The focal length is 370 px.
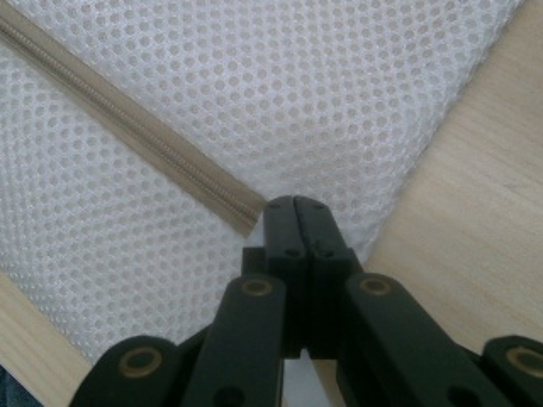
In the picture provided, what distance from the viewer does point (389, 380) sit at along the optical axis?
0.162 feet

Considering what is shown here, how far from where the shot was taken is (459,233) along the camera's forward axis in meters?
0.107

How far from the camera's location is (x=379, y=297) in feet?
0.203

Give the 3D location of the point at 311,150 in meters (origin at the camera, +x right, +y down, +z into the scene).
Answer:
(0.012, -0.016, 0.109)

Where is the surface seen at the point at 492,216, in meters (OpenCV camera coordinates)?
(0.063, 0.004, 0.106)

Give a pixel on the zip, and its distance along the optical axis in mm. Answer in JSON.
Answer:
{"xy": [112, 119], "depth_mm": 120}

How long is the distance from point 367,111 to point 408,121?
0.039 ft

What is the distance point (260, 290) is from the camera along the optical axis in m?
0.065

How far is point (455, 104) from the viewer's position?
0.357 feet

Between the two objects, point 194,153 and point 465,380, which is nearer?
point 465,380

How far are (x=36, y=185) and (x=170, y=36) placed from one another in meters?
0.067

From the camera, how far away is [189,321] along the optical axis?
101mm

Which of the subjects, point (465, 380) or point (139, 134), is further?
point (139, 134)

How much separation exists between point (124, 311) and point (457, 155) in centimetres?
10.9

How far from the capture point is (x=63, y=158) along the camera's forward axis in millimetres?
119

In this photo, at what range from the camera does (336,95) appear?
111mm

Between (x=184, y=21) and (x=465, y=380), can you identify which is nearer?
(x=465, y=380)

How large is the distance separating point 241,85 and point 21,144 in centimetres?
7.8
